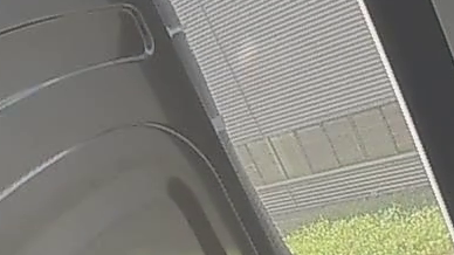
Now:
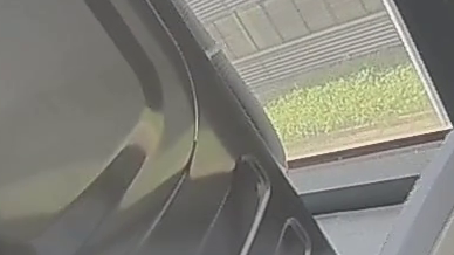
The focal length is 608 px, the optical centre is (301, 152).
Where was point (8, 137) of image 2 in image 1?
out of view
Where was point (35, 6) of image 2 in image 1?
[147, 228]
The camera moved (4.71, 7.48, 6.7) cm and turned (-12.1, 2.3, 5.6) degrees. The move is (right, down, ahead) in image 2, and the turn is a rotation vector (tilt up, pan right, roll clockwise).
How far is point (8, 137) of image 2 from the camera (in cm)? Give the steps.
Match in image 1: out of view, so can't triangulate
Depth ~ 36.4 cm
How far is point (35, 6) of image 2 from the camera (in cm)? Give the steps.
Match in image 1: (147, 228)
Lens distortion: too large to triangulate
Depth ~ 39.5 cm
